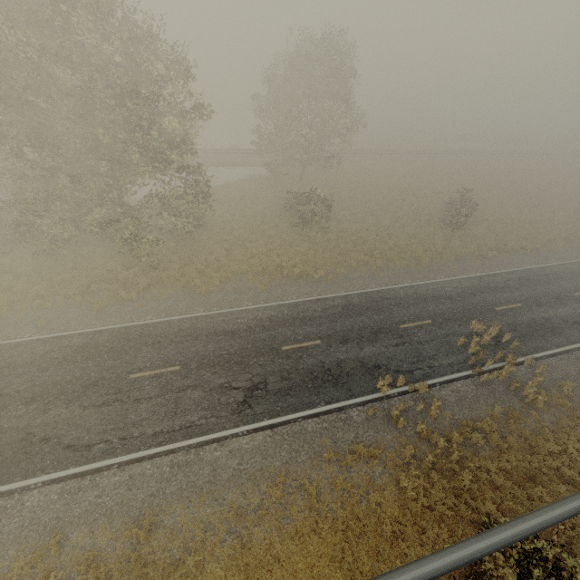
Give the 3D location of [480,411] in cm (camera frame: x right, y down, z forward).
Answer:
(918, 586, 1395)

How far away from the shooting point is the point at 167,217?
20.5 meters

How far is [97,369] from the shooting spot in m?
13.9

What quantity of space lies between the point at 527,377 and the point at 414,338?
19.9 feet

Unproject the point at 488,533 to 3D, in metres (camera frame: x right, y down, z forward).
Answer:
(0.98, 1.21, 1.44)

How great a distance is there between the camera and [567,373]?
52.7 ft

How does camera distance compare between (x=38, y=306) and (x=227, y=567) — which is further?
(x=38, y=306)

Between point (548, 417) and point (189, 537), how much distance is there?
16.6 m

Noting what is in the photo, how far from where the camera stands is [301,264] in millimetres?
21812

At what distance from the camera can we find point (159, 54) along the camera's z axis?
15.1 metres

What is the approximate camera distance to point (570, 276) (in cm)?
2309

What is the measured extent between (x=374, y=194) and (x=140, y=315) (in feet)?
92.8

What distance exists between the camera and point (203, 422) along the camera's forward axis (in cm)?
1240

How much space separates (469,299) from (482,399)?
25.5 feet

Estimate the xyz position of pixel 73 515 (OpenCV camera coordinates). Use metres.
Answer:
(-7.39, 7.70, 9.92)

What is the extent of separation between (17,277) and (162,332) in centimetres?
1156

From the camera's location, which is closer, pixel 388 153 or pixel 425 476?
pixel 425 476

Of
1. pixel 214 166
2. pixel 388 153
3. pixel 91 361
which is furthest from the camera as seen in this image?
pixel 388 153

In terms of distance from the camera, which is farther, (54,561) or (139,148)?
(139,148)

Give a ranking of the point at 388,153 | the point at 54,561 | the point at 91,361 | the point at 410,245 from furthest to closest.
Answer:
1. the point at 388,153
2. the point at 410,245
3. the point at 91,361
4. the point at 54,561
